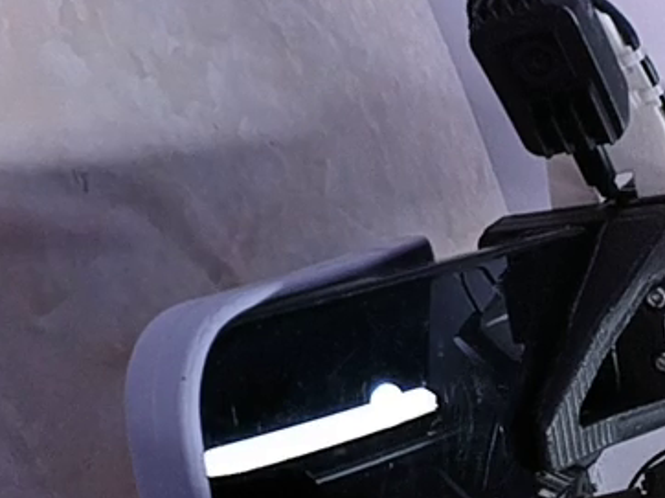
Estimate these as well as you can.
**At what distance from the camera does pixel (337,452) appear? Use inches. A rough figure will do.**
Its depth is about 4 inches.

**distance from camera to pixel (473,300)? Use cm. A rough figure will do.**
Approximately 13 centimeters.

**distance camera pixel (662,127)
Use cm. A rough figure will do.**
Somewhere near 19 centimeters.

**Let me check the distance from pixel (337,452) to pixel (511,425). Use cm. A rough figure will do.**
Best guess: 6 centimeters.

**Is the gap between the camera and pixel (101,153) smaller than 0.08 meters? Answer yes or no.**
No

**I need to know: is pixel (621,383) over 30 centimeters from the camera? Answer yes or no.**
No

